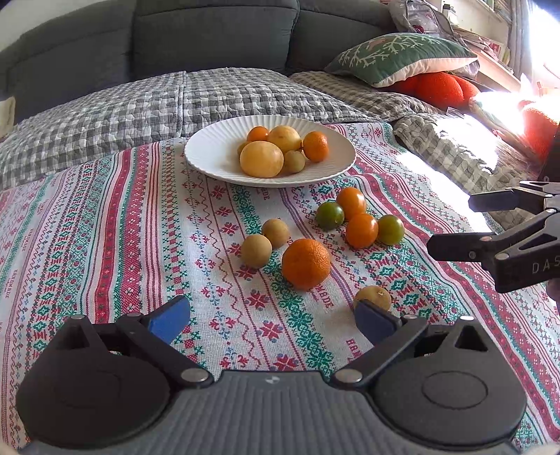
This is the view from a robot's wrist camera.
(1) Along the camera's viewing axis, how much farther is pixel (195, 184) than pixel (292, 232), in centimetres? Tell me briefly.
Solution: Roughly 3.9 centimetres farther from the camera.
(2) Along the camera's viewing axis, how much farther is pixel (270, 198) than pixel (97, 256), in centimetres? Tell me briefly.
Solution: Roughly 7.2 centimetres farther from the camera.
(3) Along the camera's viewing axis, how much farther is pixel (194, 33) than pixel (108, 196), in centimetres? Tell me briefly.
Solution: Roughly 37.3 centimetres farther from the camera.
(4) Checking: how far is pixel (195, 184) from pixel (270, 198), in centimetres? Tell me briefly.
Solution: I get 9.0 centimetres.
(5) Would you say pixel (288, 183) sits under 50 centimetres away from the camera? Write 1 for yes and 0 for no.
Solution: 1
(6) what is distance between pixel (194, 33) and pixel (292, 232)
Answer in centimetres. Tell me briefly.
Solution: About 83.9 centimetres.
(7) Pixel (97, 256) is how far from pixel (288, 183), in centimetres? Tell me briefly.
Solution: The distance is about 19.5 centimetres.
